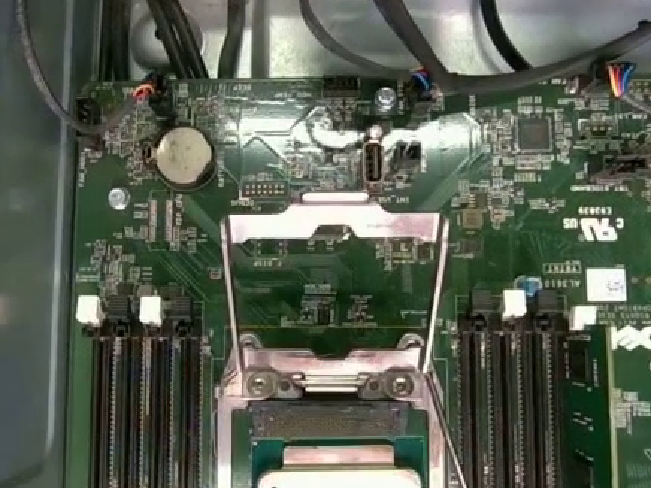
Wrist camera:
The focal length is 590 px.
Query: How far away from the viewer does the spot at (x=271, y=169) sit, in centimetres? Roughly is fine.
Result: 21 cm
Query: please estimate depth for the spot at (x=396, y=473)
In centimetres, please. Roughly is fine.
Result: 14 cm
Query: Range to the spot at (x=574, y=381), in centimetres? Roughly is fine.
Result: 19 cm
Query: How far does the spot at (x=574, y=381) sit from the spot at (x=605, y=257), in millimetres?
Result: 47 mm
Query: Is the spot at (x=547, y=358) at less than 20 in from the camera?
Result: yes
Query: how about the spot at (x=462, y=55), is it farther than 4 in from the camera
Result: yes
